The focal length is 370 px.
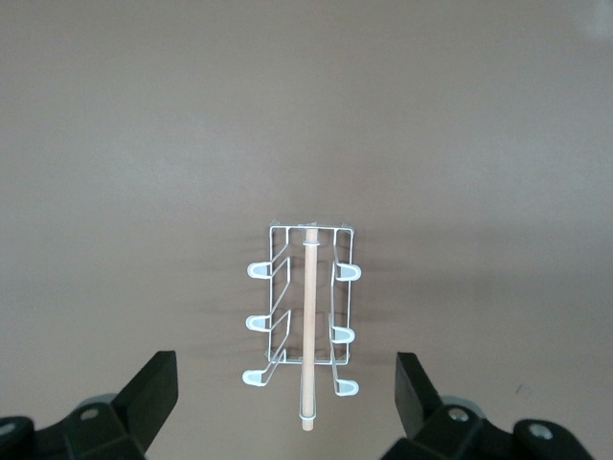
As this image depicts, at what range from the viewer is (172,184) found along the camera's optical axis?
0.599m

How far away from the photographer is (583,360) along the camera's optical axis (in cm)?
62.3

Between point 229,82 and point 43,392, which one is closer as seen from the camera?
point 229,82

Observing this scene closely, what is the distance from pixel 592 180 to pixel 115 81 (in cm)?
77.9

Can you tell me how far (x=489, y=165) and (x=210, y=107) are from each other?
0.455 m

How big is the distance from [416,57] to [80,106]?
0.536 meters

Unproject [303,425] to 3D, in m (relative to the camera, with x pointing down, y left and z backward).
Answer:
(0.234, 0.008, -0.453)

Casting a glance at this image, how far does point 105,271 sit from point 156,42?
14.88 inches

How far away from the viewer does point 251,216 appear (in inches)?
23.75

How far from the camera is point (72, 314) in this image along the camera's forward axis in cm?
62.3

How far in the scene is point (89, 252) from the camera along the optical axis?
0.612 metres

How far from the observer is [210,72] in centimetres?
58.1

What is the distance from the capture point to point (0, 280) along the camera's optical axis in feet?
2.025

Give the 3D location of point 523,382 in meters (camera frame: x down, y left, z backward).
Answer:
(0.254, -0.365, -0.628)

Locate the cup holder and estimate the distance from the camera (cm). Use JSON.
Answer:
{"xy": [343, 334], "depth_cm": 45.7}

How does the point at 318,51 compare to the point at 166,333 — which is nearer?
the point at 318,51

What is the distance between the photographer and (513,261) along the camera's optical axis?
60.7cm
